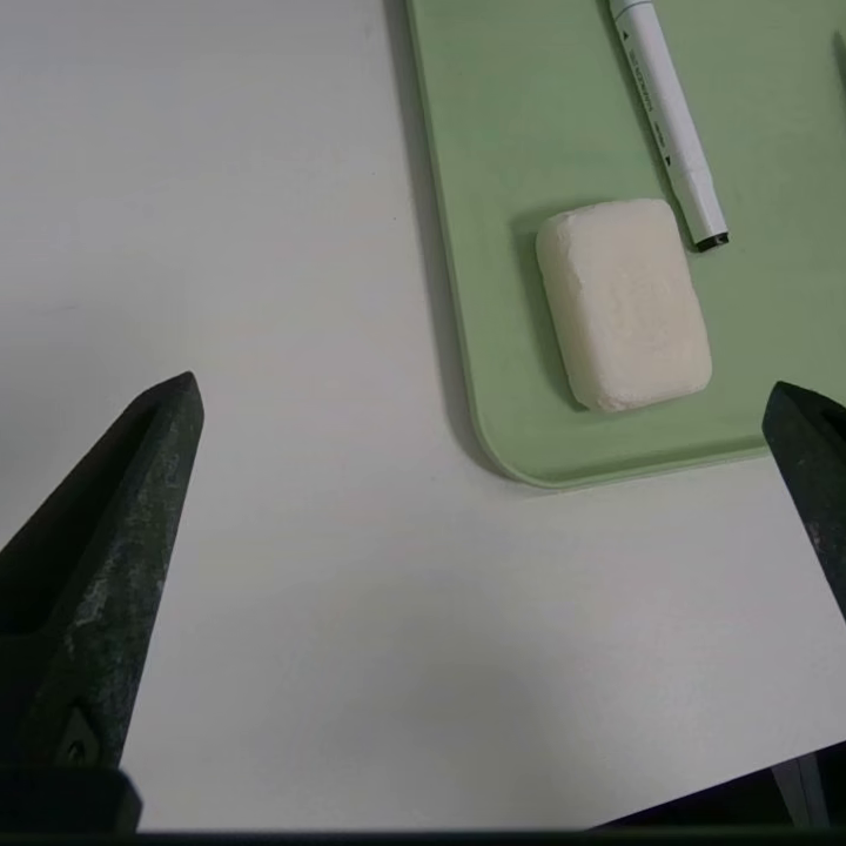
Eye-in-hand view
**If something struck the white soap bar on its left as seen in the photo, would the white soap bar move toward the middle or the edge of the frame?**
The edge.

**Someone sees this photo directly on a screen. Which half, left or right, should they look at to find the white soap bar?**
Right.

